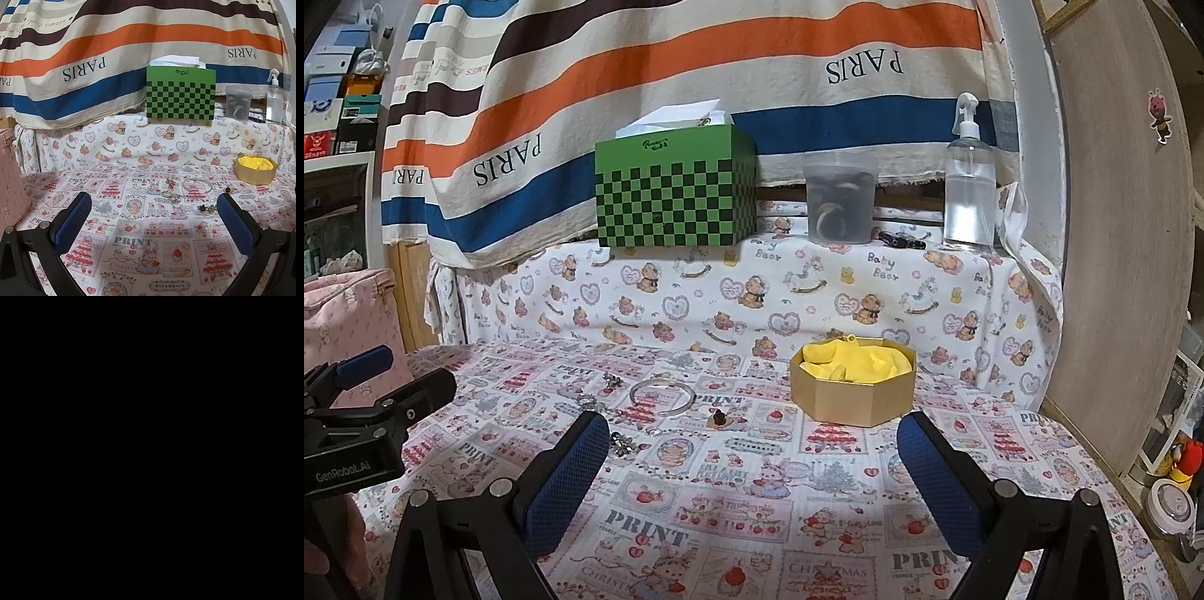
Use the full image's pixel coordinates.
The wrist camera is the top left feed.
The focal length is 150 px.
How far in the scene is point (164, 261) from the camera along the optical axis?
0.143 meters

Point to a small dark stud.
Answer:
(227, 190)

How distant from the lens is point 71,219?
7.2 cm

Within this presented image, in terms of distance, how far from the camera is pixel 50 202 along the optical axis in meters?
0.252

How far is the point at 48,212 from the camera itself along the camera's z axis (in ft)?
0.731

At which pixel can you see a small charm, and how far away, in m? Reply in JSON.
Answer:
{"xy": [170, 182], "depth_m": 0.326}

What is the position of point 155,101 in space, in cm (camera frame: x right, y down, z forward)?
(1.9, -11.4, 35.2)

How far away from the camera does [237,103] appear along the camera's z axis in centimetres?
37.4

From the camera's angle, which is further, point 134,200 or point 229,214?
point 134,200

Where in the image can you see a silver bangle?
[197, 185]

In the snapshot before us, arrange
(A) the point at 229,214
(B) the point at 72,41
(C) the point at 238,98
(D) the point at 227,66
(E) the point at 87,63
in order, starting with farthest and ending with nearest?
(D) the point at 227,66, (C) the point at 238,98, (E) the point at 87,63, (B) the point at 72,41, (A) the point at 229,214

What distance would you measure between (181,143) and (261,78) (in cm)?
40.1

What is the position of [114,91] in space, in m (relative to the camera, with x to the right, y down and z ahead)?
(-0.091, -0.151, 0.373)

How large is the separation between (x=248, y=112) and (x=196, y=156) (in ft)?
0.738

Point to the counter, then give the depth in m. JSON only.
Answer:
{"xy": [129, 242], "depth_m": 0.175}

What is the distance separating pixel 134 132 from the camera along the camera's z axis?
40.1cm

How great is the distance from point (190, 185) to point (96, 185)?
21.7 centimetres

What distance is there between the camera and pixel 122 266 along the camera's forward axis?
135 mm

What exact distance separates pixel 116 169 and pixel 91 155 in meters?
0.100

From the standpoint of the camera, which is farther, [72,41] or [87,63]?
[87,63]

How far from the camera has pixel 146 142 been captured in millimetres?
405
